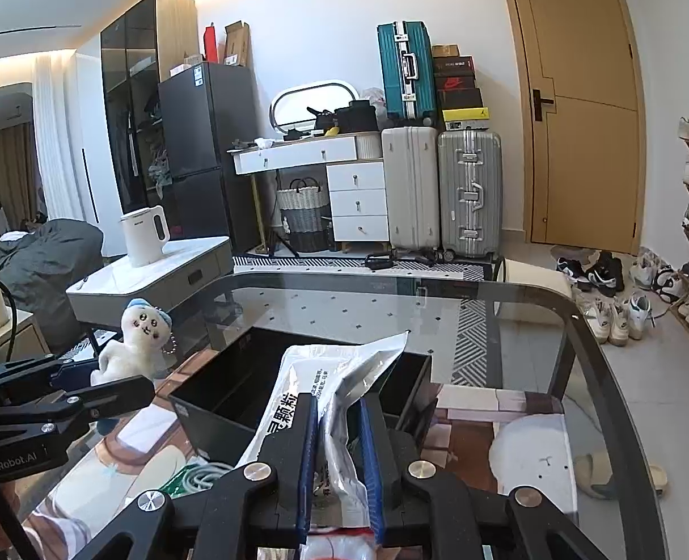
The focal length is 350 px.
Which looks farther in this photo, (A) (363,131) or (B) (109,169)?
(B) (109,169)

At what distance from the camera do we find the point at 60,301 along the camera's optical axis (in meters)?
1.331

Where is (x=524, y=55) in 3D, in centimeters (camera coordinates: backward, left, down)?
(-166.6, -114.1, -147.1)

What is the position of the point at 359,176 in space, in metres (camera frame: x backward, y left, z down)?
(-1.939, -0.085, -0.593)

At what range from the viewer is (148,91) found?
2199 mm

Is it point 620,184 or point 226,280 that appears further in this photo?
point 620,184

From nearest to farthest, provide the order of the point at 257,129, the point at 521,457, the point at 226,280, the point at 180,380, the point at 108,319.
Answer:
1. the point at 521,457
2. the point at 180,380
3. the point at 226,280
4. the point at 108,319
5. the point at 257,129

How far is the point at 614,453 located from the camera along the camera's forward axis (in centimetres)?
20.9

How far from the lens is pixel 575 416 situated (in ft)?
0.891

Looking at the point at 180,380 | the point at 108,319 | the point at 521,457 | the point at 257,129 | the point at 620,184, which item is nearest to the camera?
the point at 521,457

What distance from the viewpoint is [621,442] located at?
217 mm

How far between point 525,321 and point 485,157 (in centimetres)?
141.6

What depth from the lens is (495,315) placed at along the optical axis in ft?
1.685

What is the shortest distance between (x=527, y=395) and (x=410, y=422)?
0.164 meters

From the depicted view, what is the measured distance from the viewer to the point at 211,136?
2.061 m

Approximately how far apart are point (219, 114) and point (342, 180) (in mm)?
994

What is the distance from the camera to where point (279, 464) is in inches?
3.13

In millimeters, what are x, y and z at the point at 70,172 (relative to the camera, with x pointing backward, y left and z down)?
(-2627, 2779, -1211)

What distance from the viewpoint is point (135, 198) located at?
2588 mm

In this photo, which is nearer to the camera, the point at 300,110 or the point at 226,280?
the point at 226,280

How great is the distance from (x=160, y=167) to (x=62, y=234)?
1.075 m

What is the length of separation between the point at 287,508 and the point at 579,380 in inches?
14.91

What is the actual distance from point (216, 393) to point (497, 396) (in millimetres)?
267
